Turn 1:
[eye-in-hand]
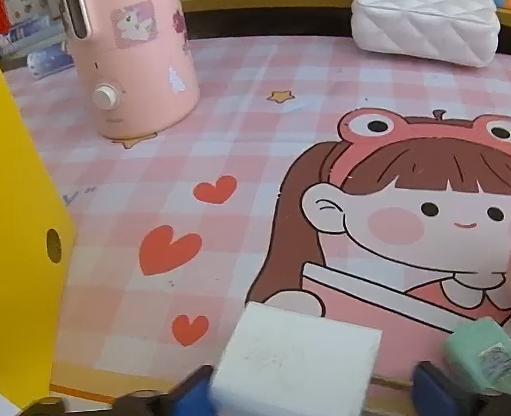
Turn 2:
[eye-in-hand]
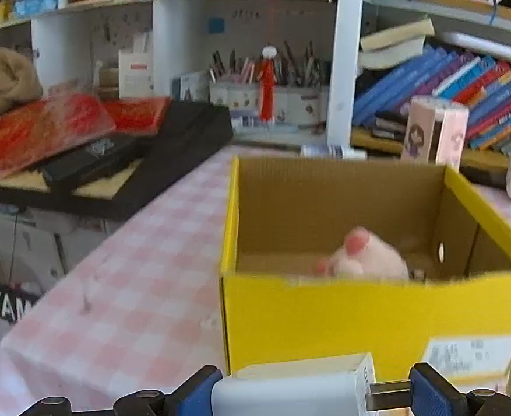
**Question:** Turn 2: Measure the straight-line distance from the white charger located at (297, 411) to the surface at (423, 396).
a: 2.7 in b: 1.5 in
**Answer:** b: 1.5 in

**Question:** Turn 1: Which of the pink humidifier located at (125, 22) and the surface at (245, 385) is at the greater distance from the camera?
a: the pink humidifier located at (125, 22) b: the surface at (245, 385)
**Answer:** a: the pink humidifier located at (125, 22)

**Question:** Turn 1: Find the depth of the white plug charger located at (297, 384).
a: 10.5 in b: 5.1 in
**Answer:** b: 5.1 in

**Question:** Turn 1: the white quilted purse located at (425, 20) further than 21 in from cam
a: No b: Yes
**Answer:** a: No

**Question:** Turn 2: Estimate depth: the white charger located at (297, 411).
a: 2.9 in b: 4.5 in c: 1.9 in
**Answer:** b: 4.5 in

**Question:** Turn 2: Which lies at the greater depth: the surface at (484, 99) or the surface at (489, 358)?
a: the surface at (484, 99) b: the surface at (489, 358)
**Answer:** a: the surface at (484, 99)

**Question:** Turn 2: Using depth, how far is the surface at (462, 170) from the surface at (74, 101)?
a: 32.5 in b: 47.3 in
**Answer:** a: 32.5 in

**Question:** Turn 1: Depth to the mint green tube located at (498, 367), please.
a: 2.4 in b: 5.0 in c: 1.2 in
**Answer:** b: 5.0 in

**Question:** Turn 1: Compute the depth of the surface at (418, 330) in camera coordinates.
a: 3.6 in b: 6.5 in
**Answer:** b: 6.5 in

